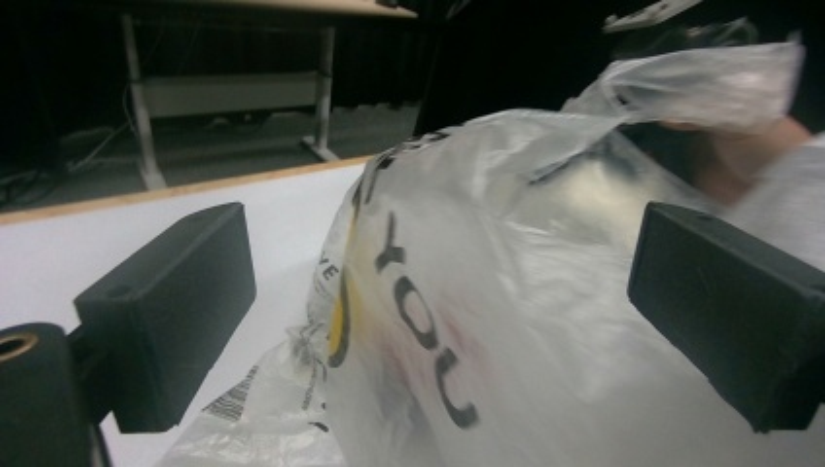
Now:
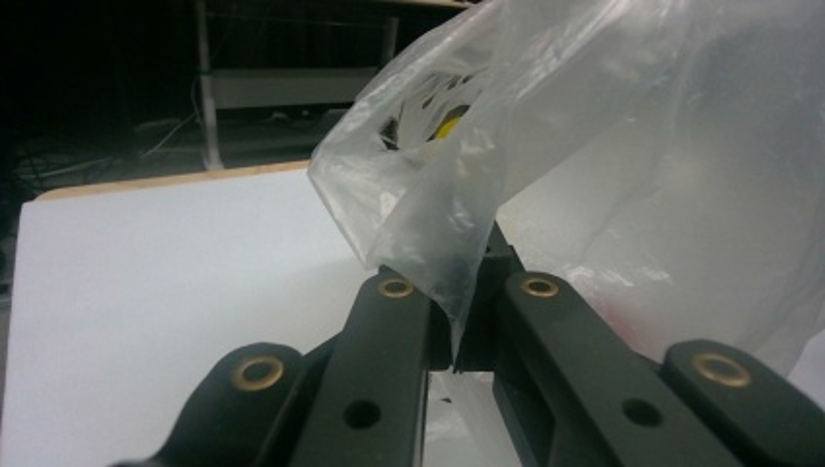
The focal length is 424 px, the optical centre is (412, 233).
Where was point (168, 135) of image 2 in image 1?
[100, 145]
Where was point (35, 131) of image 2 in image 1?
out of view
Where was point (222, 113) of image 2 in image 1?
[158, 122]
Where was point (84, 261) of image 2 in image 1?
out of view
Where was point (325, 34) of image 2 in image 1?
[263, 39]
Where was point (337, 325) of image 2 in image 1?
[234, 336]
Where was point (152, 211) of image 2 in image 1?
[61, 239]
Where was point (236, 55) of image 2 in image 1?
[170, 62]
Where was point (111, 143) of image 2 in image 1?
[36, 155]
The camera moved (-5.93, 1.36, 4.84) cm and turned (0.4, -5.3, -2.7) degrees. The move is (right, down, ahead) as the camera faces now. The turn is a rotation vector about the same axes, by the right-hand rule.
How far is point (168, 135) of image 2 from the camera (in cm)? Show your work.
In image 1: (100, 145)
Lens distortion: small
Without the rotation = (100, 145) rotated by (-0.4, 5.3, 2.7) degrees = (161, 140)
Disparity in x = 161 - 168 = -7 px, too small to triangulate
Estimated depth ≈ 175.7 cm
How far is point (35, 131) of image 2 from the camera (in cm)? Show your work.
In image 1: out of view, so can't triangulate
Estimated depth ≈ 150.3 cm
